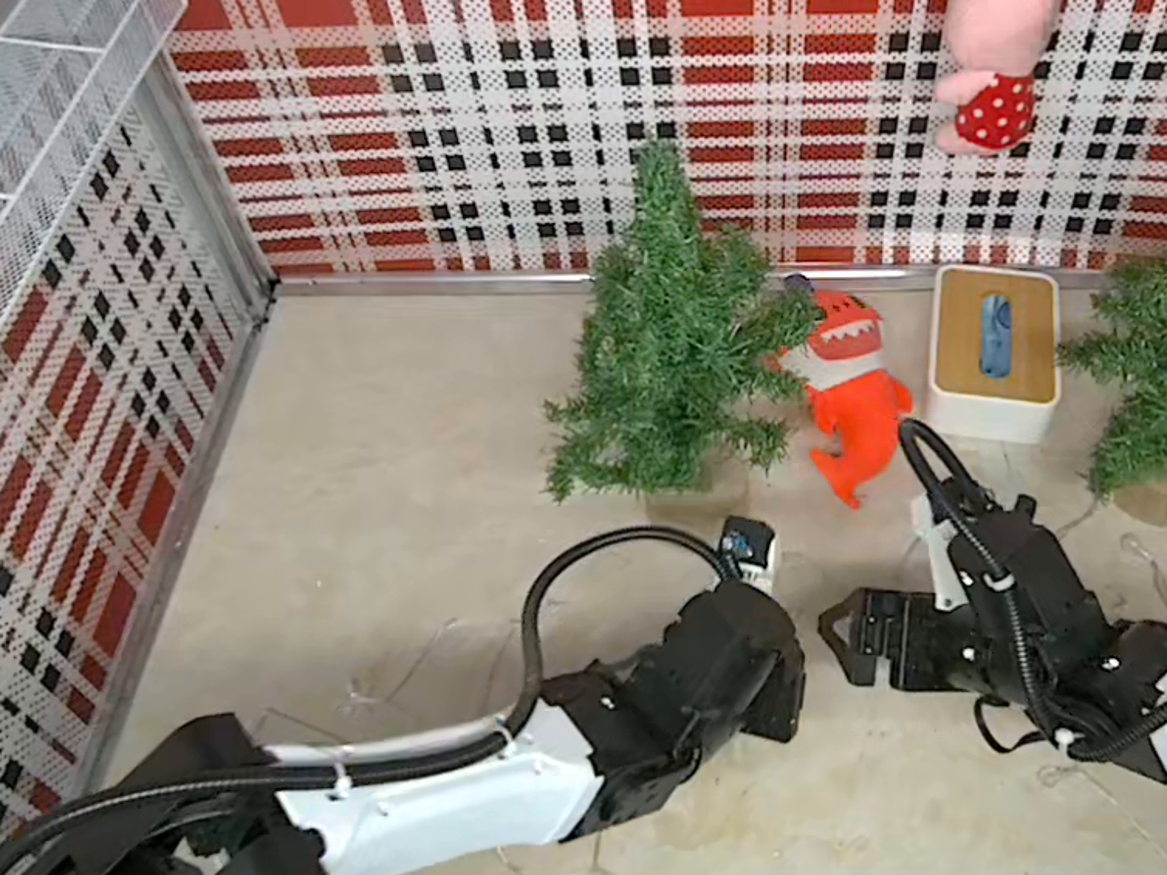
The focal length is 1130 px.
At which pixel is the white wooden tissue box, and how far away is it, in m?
(995, 374), 1.089 m
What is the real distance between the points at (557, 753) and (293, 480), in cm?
60.2
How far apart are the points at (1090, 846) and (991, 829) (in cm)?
7.4
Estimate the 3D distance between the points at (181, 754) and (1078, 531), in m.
0.783
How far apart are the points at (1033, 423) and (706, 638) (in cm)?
54.2
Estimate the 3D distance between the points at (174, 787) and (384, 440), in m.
0.680
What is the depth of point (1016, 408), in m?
1.070
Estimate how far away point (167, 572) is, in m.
1.069
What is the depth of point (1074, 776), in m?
0.880
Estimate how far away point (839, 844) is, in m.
0.847
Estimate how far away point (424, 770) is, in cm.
52.0
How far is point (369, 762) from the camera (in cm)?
50.8
